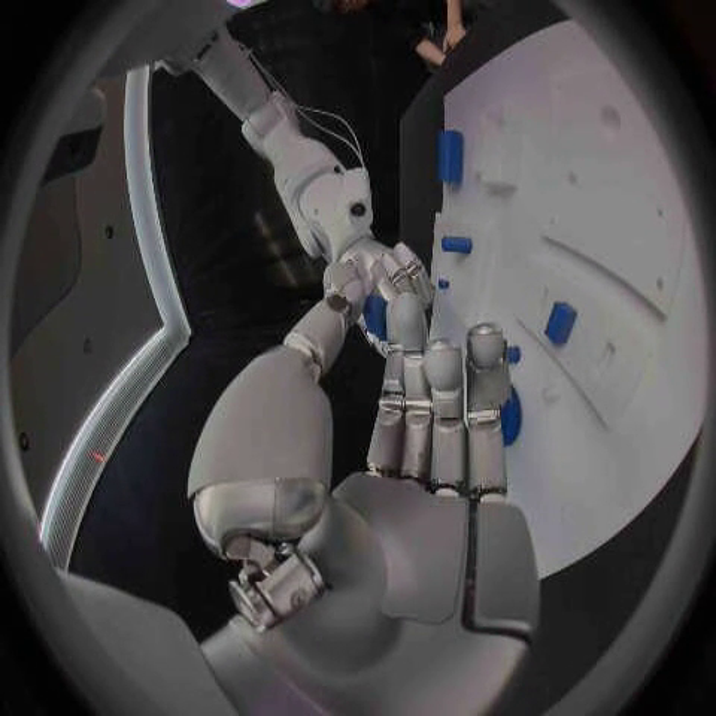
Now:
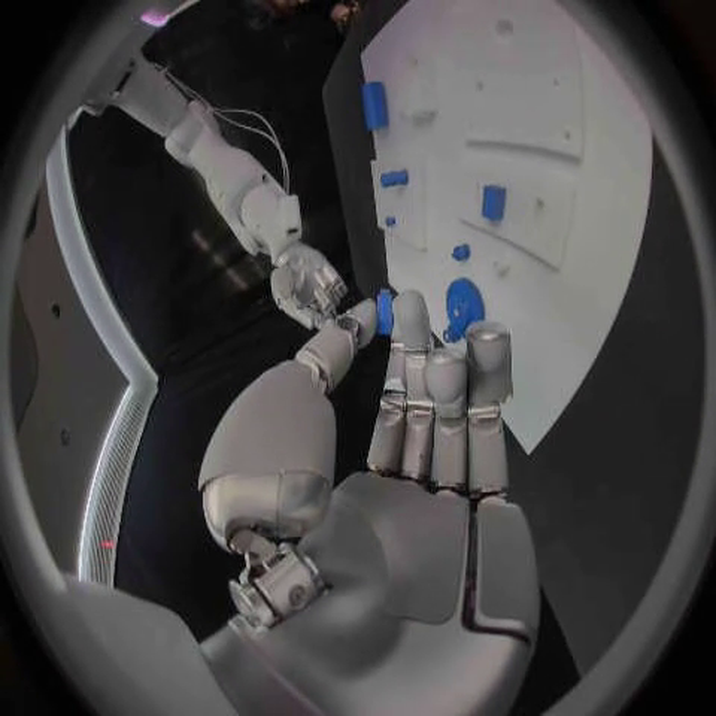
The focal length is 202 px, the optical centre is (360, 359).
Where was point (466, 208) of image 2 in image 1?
[527, 310]
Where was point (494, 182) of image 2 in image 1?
[566, 299]
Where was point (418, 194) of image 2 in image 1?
[478, 271]
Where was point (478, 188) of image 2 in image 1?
[545, 296]
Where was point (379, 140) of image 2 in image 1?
[448, 195]
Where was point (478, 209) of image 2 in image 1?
[541, 319]
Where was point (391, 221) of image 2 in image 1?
[444, 284]
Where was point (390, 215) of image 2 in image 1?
[444, 278]
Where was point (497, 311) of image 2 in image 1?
[531, 435]
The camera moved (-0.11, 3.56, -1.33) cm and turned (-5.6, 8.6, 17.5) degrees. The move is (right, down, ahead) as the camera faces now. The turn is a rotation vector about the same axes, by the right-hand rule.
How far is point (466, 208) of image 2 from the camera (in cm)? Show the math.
In image 1: (527, 310)
Lens distortion: too large to triangulate
Depth ≈ 17.0 cm
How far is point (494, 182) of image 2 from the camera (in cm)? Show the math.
In image 1: (566, 299)
Lens distortion: too large to triangulate
Depth ≈ 12.5 cm
